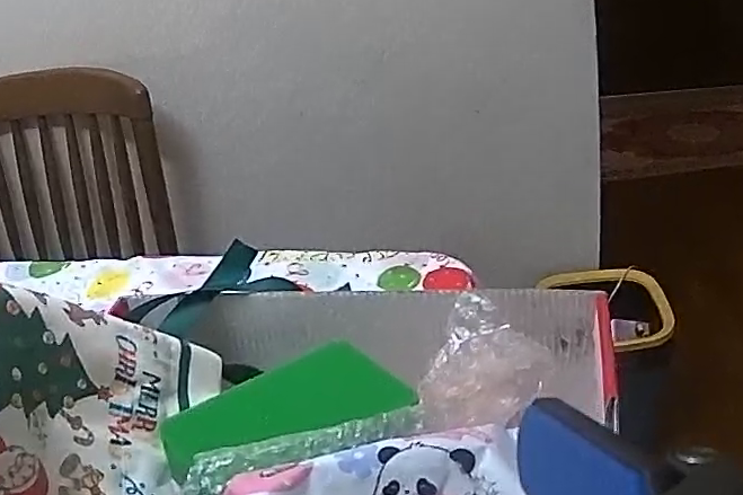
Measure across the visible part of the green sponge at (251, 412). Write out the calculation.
True size ≈ 10.9 cm
Edge pixels: (162, 442), (385, 369)
Size in pixels = √((385 - 162)² + (442 - 369)²) = 235 px
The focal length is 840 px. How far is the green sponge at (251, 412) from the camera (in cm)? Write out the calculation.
Distance from the camera = focal length × true size / size in pixels = 840 × 10.9 / 235 = 39.0 cm
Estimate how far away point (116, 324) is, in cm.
39.2
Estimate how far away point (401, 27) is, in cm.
131.3
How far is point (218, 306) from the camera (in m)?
0.475
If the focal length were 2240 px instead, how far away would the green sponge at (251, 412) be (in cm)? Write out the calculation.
Distance from the camera = focal length × true size / size in pixels = 2240 × 10.9 / 235 = 103.9 cm
